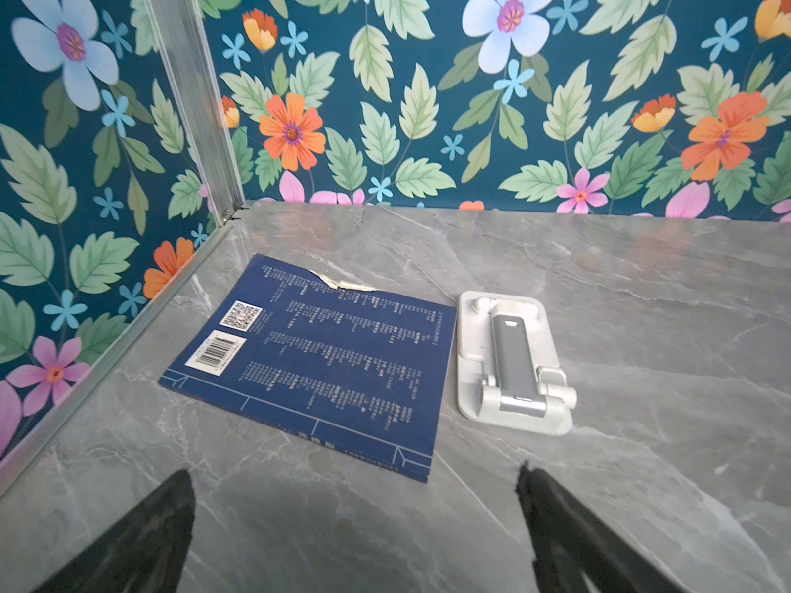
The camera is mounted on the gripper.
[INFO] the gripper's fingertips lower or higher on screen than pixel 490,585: higher
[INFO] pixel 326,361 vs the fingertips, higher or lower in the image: higher
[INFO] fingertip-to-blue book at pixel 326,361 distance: 14.0 cm
